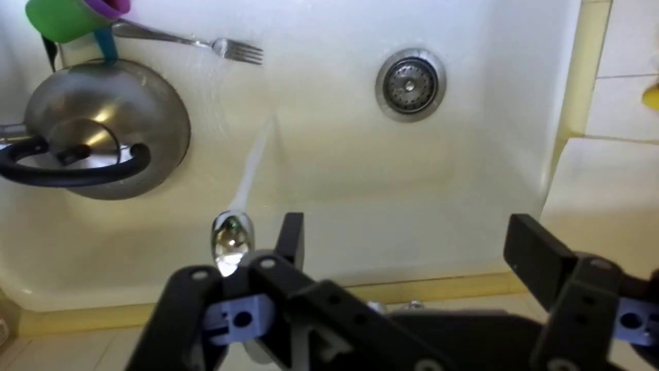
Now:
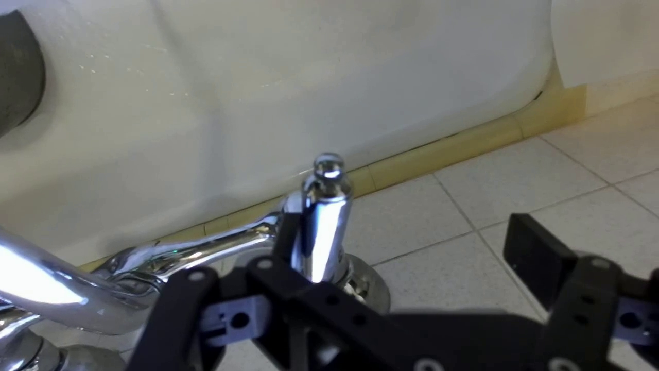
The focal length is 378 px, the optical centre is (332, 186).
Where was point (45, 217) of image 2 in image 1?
[147, 254]
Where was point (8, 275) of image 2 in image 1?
hidden
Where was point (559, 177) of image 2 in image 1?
hidden
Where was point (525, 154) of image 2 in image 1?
[509, 305]
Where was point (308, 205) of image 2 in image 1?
moved
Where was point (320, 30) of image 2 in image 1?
[381, 173]
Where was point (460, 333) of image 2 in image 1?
on the gripper
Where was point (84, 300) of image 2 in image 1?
hidden
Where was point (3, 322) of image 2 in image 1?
hidden
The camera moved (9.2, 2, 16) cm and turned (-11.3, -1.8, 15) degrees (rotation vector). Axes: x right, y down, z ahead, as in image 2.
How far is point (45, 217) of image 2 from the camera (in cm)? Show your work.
In image 1: (147, 254)
Lens distortion: small
Without the rotation = (147, 254) rotated by (11.3, 1.8, -15) degrees = (179, 221)
Shift in x = 179 - 45 = 134 px
Pixels from centre = 179 - 332 = -153 px
Depth = (focal length × move right - pixels from centre × move ahead) / shift = (378 × 9.2 - (-153) × 16) / 134 = (3477.6 - (-2448)) / 134 = 5925.6 / 134 = 44.2 cm
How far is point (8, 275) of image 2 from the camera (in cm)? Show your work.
In image 1: hidden, so can't triangulate
Depth ≈ 13.7 cm
